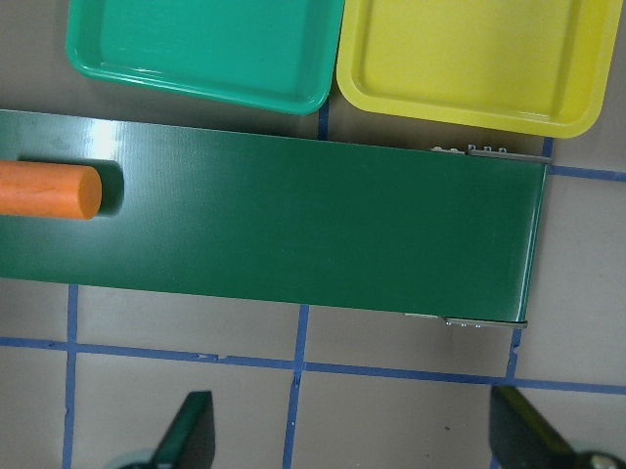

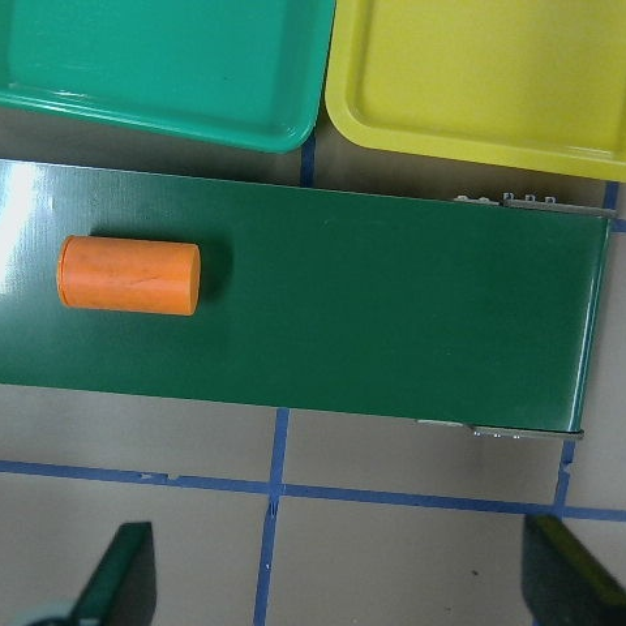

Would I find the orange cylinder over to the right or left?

left

